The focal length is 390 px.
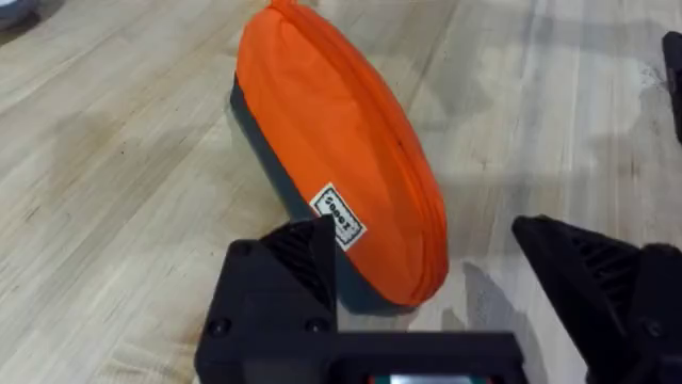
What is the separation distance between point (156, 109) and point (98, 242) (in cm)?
11.8

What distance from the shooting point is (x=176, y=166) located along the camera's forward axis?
278 millimetres

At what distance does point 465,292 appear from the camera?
252 millimetres

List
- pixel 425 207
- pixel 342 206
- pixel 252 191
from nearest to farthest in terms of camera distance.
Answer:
pixel 425 207
pixel 342 206
pixel 252 191

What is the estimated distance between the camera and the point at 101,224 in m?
0.246

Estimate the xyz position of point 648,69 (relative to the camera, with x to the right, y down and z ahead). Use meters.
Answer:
(0.344, -0.140, 0.430)

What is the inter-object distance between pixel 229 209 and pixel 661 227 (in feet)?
1.083

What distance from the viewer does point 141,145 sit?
0.285 m

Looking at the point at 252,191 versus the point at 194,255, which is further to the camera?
the point at 252,191

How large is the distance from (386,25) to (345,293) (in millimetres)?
306

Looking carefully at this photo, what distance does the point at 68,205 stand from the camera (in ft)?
0.824

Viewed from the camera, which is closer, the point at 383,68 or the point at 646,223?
the point at 646,223

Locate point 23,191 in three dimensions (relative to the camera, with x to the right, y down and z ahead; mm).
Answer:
(-205, -3, 253)

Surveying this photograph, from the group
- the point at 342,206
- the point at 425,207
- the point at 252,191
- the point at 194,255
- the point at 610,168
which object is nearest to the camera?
the point at 425,207

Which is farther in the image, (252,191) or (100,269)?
(252,191)

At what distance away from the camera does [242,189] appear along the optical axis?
275 mm

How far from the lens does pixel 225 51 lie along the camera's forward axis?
35.7 centimetres

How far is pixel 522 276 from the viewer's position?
264mm

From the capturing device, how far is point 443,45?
1.334ft

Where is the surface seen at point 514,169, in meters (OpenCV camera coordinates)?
(0.145, -0.022, 0.319)

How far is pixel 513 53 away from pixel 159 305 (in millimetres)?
407

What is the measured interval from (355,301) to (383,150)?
0.090 meters

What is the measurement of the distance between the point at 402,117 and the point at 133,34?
0.939ft
